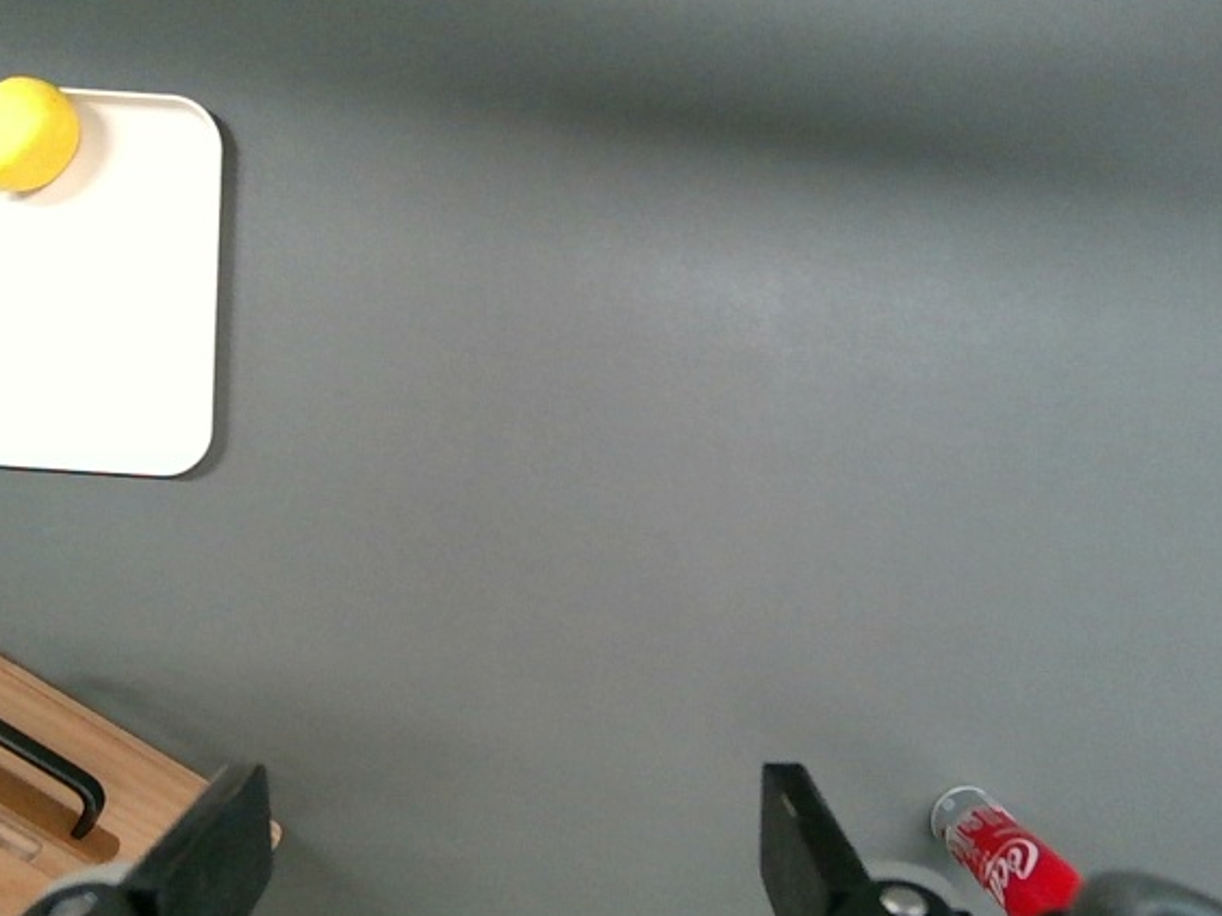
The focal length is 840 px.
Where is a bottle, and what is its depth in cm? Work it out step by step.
Location: (1006, 856)
Opposite edges: (977, 879), (1027, 829)
Size in the image = √((1027 − 977)² + (879 − 829)²) = 71 px
Real size ≈ 4.8 cm
Depth = focal length × real size / size in the image = 840 × 4.8 / 71 = 56.8 cm
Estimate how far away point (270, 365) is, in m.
0.591
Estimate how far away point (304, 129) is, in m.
0.585
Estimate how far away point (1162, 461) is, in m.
0.613
